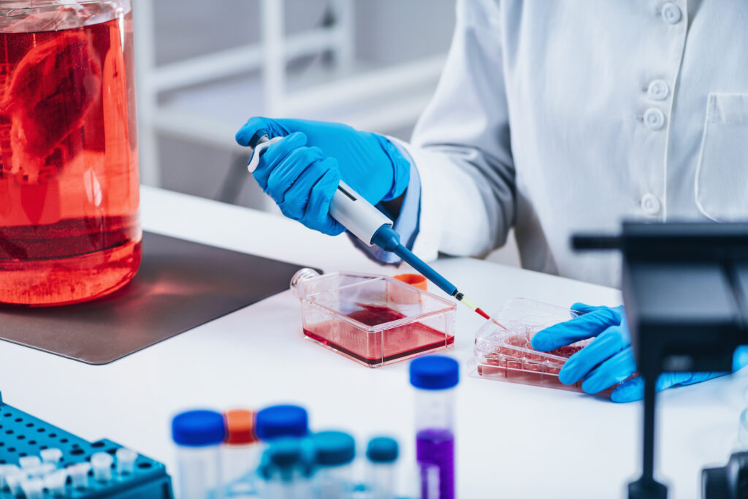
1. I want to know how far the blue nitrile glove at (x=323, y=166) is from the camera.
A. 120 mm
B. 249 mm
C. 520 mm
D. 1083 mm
D. 1083 mm
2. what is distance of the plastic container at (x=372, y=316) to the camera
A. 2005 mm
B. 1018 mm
B. 1018 mm
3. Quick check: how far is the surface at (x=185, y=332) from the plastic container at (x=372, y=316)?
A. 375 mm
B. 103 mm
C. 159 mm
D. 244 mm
C. 159 mm
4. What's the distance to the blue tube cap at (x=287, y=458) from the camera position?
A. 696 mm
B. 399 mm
A. 696 mm
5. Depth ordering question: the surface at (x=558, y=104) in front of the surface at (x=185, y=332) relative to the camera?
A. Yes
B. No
B. No
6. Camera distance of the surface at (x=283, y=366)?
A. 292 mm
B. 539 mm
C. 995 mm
C. 995 mm
